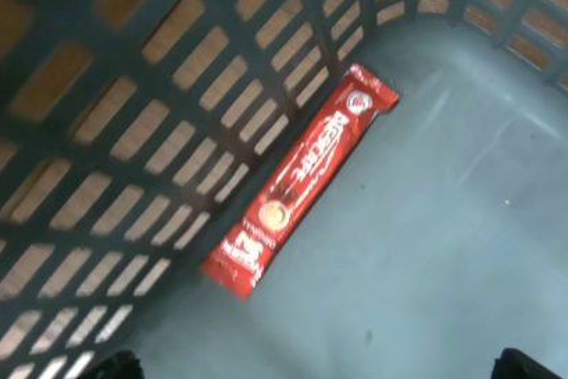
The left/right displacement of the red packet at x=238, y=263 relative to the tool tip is 1.9 inches to the left.
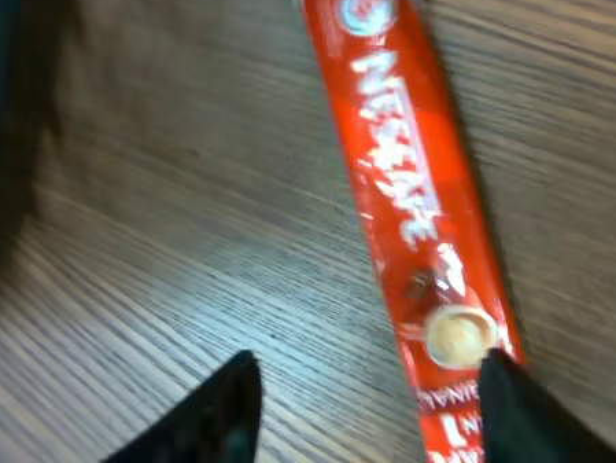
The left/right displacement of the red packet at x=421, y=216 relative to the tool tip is 0.5 inches to the right.
